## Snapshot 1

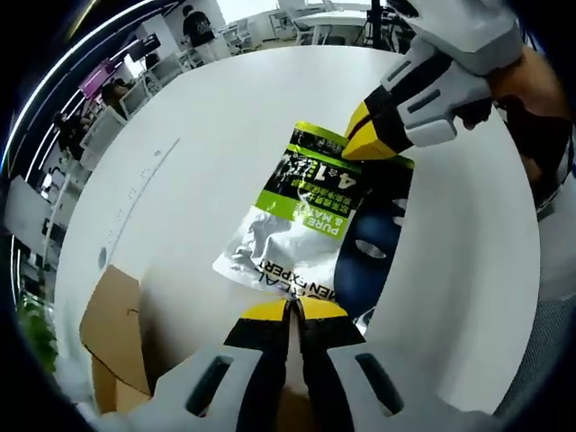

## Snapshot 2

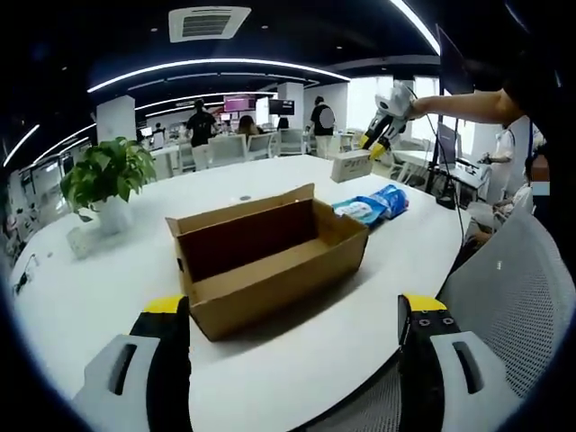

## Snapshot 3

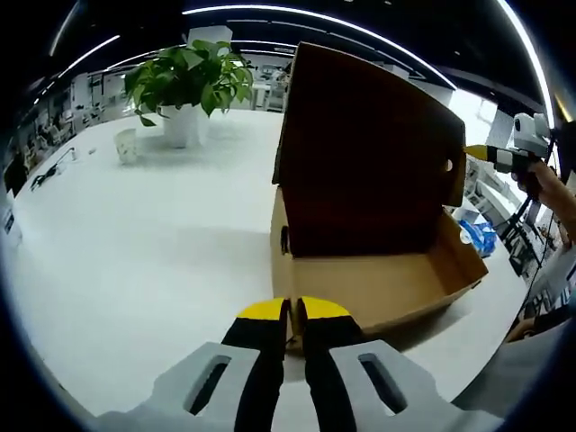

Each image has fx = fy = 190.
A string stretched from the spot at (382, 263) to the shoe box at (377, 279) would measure 30 millimeters.
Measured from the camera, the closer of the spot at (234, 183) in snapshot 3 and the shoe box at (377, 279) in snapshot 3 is the shoe box at (377, 279) in snapshot 3.
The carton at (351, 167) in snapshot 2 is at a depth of 406 millimeters.
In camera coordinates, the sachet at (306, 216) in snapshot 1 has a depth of 150 millimeters.
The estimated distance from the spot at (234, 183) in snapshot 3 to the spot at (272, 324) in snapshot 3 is 313 millimeters.
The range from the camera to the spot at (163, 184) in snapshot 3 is 309 millimeters.
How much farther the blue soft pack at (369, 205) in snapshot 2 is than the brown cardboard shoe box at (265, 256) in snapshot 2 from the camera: 137 millimeters.
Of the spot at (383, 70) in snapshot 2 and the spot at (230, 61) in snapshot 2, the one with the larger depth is the spot at (383, 70) in snapshot 2.
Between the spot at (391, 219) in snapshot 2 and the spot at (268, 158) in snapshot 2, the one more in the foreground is the spot at (391, 219) in snapshot 2.
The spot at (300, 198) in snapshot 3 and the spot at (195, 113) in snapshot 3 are 387 millimeters apart.
